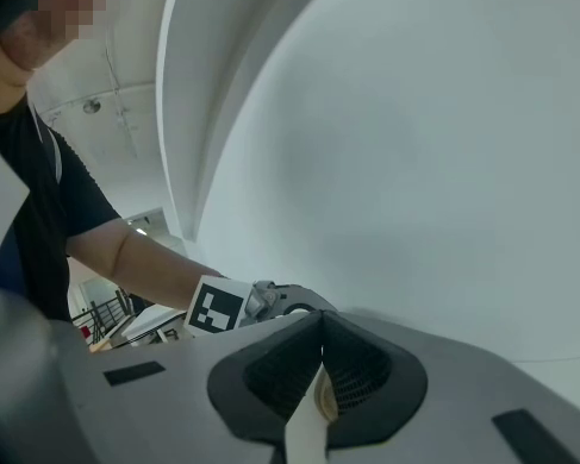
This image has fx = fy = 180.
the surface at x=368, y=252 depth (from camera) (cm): 23.4
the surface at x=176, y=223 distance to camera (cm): 317.2
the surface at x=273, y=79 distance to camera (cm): 29.0
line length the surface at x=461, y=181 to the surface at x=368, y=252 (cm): 14.9
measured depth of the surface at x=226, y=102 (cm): 49.5
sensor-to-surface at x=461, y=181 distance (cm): 11.4
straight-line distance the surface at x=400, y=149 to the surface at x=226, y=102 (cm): 56.8
